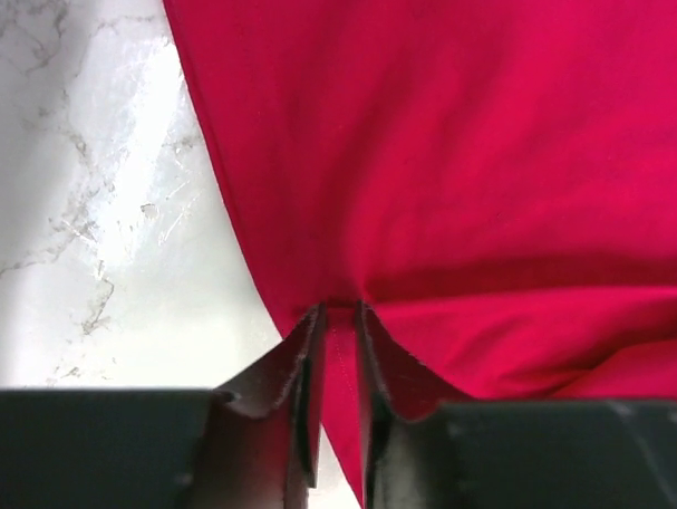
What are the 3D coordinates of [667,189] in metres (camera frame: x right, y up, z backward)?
(0.123, 0.024, -0.160)

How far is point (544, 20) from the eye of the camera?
13.1cm

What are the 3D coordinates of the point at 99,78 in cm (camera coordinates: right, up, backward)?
(-6.5, 4.8, -12.0)

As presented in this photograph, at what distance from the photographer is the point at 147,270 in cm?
14.2

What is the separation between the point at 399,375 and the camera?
85 millimetres

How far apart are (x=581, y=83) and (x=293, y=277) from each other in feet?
0.38

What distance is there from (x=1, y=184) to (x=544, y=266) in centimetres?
18.0

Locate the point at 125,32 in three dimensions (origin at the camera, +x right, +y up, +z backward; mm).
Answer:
(-57, 59, -117)

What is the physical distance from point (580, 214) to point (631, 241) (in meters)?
0.03

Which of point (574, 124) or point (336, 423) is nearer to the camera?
point (574, 124)

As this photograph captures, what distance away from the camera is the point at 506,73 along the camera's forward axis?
0.14m

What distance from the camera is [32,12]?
0.367 ft

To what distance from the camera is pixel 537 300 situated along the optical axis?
6.50 inches

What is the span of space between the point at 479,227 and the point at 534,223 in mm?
21

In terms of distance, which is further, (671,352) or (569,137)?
(671,352)

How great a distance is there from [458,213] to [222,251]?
81mm

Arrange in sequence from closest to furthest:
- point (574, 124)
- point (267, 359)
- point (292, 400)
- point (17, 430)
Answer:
1. point (17, 430)
2. point (292, 400)
3. point (267, 359)
4. point (574, 124)

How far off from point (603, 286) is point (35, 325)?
20.5 centimetres

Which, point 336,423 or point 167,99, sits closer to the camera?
point 167,99

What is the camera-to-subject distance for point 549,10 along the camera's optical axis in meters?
0.13

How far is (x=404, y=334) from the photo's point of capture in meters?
0.16

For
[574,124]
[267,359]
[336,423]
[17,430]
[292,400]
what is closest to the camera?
[17,430]

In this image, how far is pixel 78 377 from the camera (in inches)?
5.99
